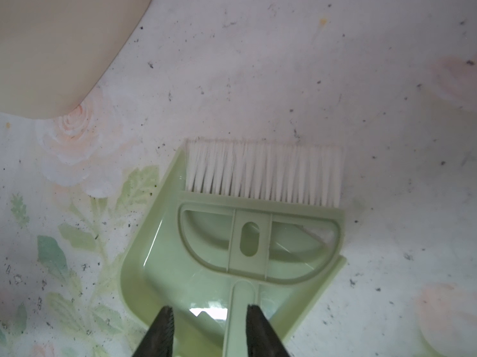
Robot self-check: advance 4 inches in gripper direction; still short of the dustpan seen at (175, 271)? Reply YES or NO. NO
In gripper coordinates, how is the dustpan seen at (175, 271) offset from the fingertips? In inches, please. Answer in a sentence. The gripper should go 1.0 inches left, 1.7 inches down and 2.7 inches forward.
